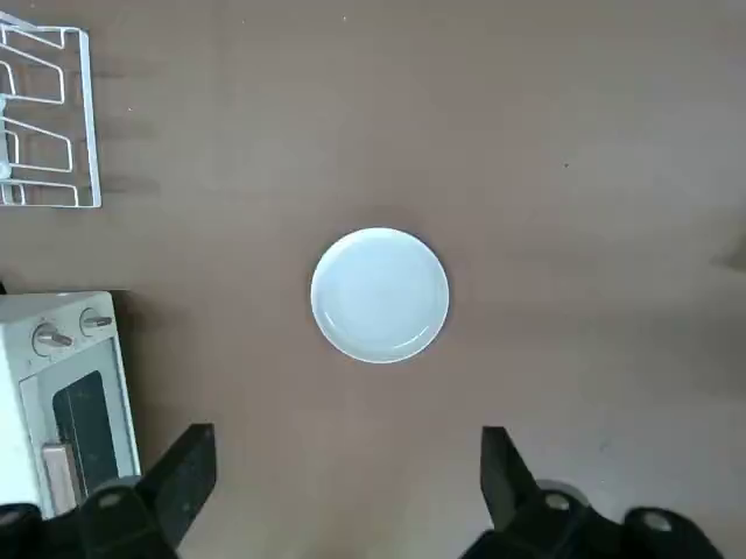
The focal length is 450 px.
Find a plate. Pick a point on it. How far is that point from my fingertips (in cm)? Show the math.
Where the fingertips would meet: pixel (351, 432), depth: about 15.6 cm
Plate: pixel (379, 284), depth: about 61.4 cm
Ahead = object depth - fingertip depth = 61.4 - 15.6 = 45.8 cm
Right of the fingertips: about 1.4 cm
Down from the fingertips: about -5.2 cm
Distance = sqrt(ahead^2 + right^2 + down^2) = sqrt(45.8^2 + 1.4^2 + (-5.2)^2) = 46.1 cm
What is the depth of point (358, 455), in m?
0.677
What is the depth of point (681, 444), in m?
0.637
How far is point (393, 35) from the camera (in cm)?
56.3
